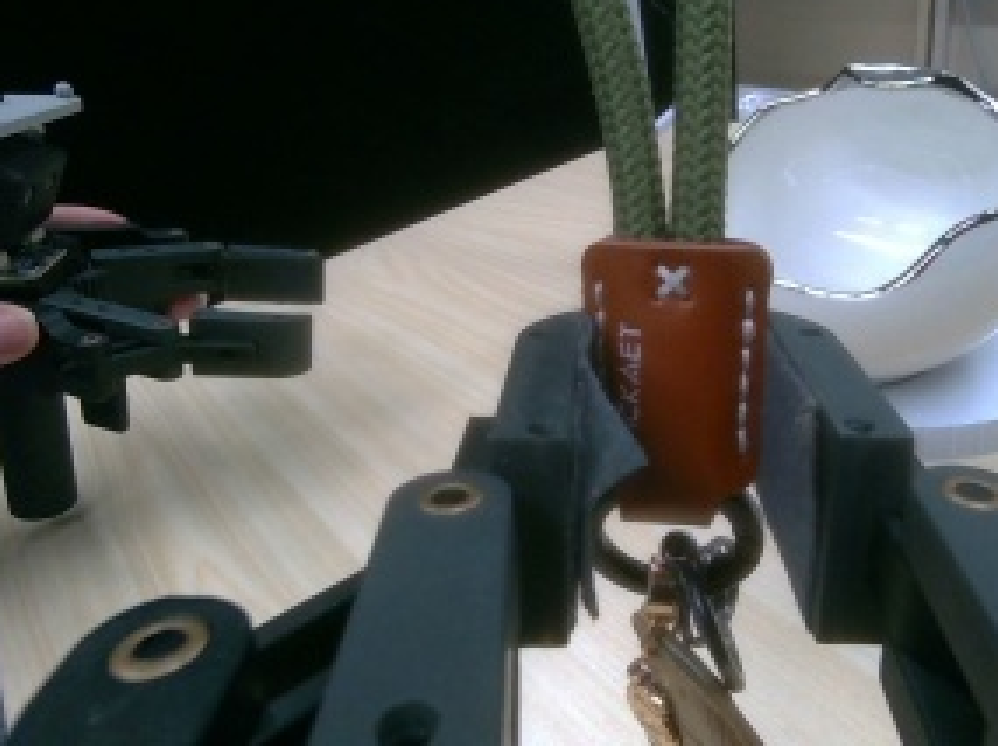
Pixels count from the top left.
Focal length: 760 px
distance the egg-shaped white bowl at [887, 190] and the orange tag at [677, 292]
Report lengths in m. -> Around 0.283 metres.
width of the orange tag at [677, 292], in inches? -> Close to 0.7 inches.
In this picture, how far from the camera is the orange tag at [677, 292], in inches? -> It's 3.2 inches away.
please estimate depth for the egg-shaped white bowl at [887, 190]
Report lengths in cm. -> Around 33.2 centimetres.
